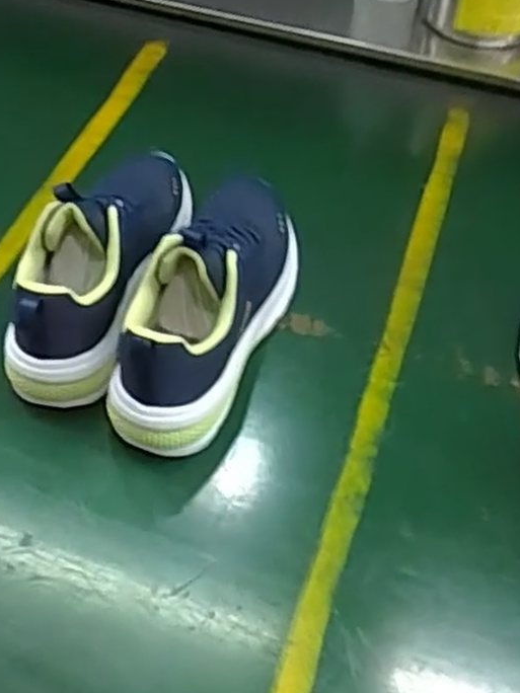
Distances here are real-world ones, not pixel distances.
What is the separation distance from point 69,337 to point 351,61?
463mm

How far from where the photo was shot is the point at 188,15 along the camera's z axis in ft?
2.96

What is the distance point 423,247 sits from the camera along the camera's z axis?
2.340 feet

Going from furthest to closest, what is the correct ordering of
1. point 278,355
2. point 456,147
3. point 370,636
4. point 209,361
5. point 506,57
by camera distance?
point 506,57
point 456,147
point 278,355
point 209,361
point 370,636

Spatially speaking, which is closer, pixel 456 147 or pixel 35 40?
pixel 456 147

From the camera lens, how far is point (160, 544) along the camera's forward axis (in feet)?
1.80

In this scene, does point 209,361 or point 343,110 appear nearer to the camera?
point 209,361

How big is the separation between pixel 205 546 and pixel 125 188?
0.957 feet

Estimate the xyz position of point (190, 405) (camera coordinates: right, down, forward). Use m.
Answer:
(-0.049, 0.041, 0.553)

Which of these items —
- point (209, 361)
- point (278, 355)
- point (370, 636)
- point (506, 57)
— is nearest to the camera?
point (370, 636)

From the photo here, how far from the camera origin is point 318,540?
1.792 ft

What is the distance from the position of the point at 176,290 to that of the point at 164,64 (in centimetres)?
41.7

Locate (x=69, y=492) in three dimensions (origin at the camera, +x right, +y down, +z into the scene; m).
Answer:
(-0.137, 0.106, 0.574)

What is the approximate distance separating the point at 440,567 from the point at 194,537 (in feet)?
0.54

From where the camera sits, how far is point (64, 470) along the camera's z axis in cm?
58.6

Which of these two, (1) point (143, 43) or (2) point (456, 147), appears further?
(1) point (143, 43)

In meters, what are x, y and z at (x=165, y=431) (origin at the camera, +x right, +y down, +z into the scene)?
(-0.065, 0.058, 0.552)

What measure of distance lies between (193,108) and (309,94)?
0.414 ft

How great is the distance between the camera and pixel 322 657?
0.50 metres

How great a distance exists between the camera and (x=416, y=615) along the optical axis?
0.52 m

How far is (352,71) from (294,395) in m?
0.40

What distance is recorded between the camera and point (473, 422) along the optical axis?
2.006 feet

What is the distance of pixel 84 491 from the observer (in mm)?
575
